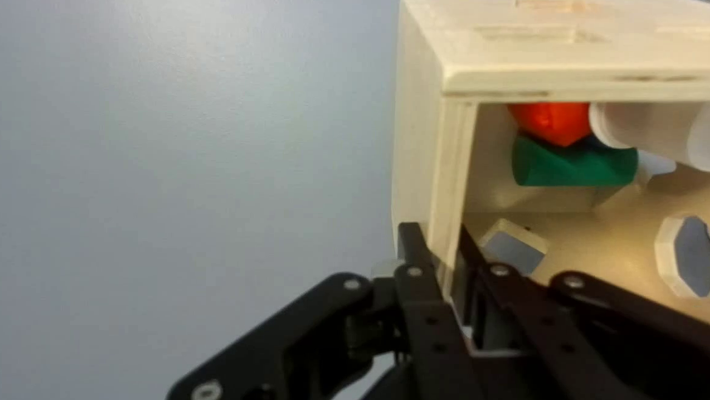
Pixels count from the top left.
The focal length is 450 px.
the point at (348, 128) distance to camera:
405 millimetres
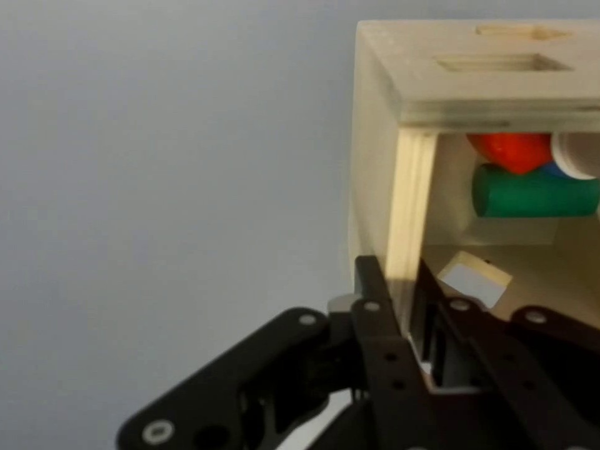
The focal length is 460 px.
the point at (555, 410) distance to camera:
78 millimetres
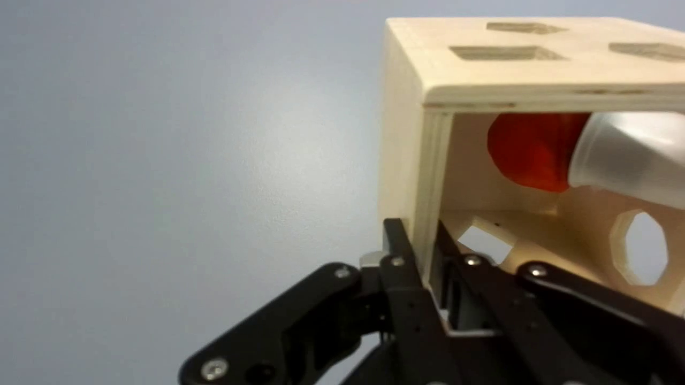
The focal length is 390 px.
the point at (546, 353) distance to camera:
79 millimetres
